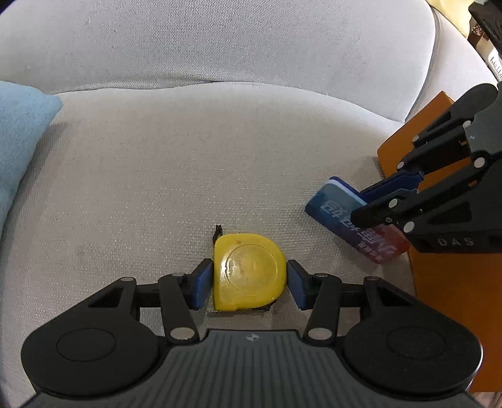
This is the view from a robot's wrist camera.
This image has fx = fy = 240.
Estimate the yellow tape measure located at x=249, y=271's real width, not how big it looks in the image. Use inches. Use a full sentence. A grasp on the yellow tape measure located at x=249, y=271 requires a jaw opening of about 1.7 inches.
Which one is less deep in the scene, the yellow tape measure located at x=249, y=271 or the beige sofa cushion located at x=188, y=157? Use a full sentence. Between the yellow tape measure located at x=249, y=271 and the beige sofa cushion located at x=188, y=157, the one more in the foreground is the yellow tape measure.
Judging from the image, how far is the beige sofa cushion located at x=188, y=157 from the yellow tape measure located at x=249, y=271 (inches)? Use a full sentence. The vector from the beige sofa cushion located at x=188, y=157 to the yellow tape measure located at x=249, y=271 has a length of 5.8 inches.
